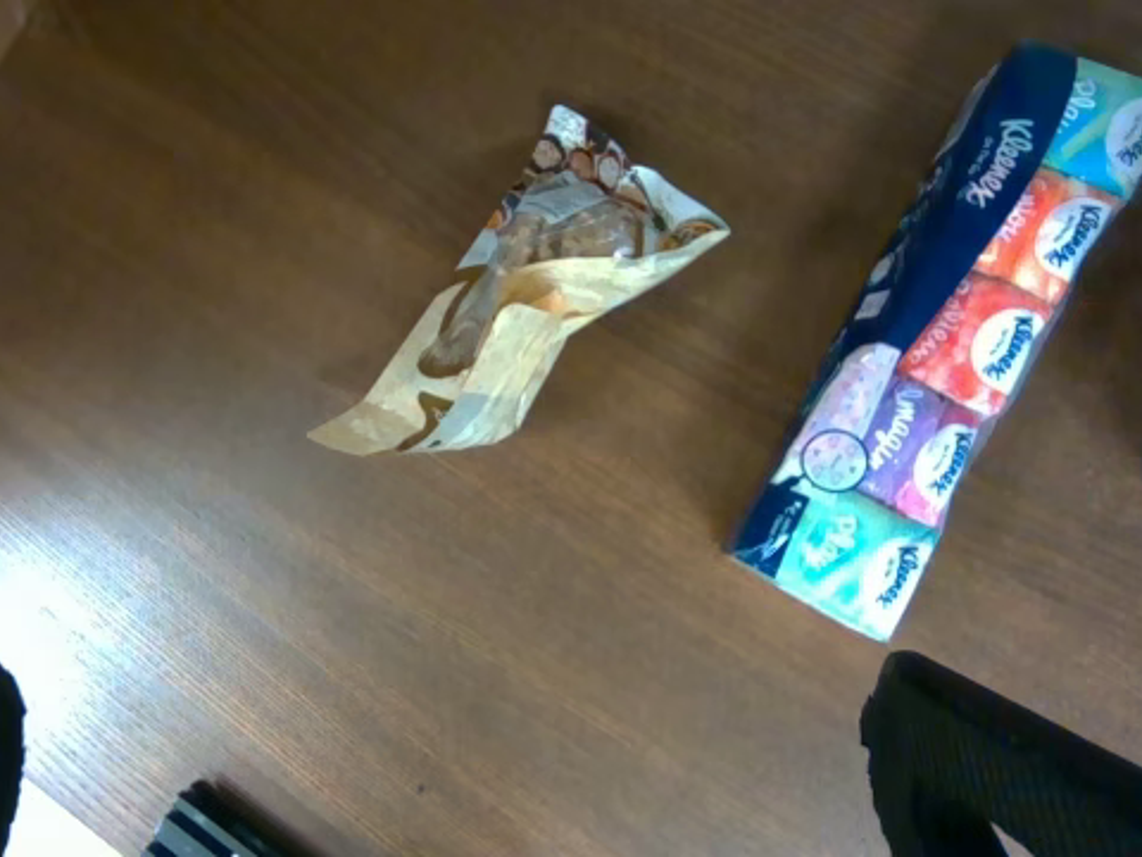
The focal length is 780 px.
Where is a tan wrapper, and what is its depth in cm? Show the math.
Pixel: (396, 417)
Edges: (432, 448), (644, 167)
Size in the image = √((644 − 432)² + (448 − 167)²) = 352 px
Real size ≈ 16.6 cm
Depth = focal length × real size ÷ size in the image = 780 × 16.6 ÷ 352 = 36.8 cm
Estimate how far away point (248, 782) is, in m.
0.421
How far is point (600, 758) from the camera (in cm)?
39.3
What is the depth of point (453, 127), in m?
0.436
